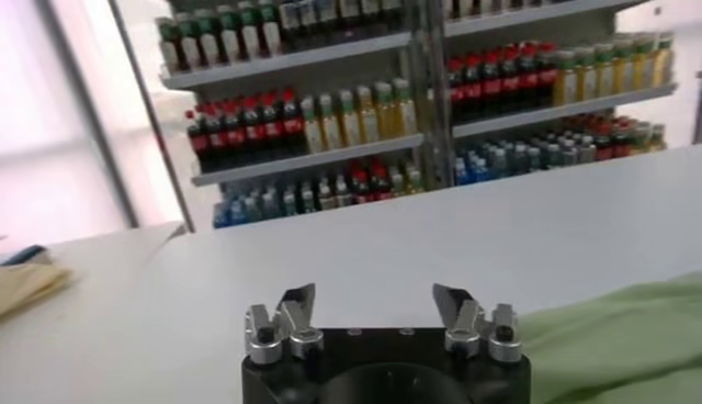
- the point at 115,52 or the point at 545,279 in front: the point at 545,279
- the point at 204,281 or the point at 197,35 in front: the point at 204,281
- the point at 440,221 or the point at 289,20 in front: the point at 440,221
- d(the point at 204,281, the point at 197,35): 1.12 m
